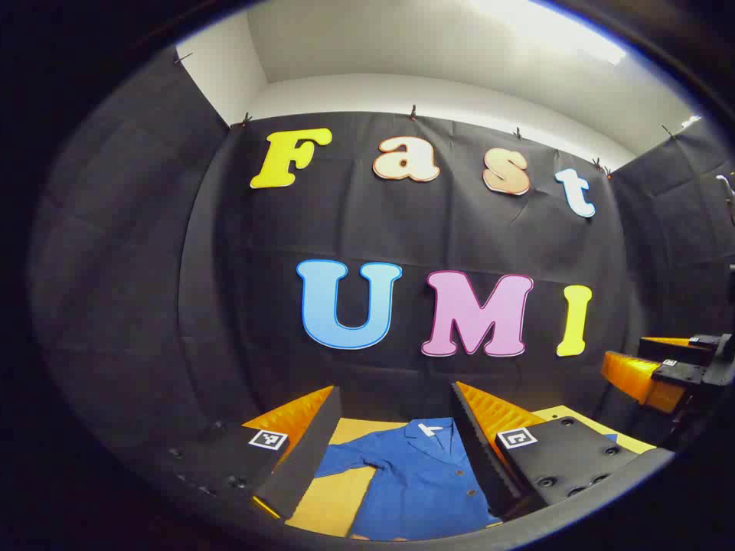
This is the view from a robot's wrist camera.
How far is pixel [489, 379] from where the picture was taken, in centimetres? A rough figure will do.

68 cm

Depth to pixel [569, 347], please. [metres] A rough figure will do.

0.64 m

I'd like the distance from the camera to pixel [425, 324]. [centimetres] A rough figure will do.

73 cm

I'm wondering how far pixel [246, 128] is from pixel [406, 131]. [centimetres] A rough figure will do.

75 cm

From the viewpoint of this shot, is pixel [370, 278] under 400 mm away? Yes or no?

No

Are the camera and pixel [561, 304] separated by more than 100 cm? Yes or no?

No

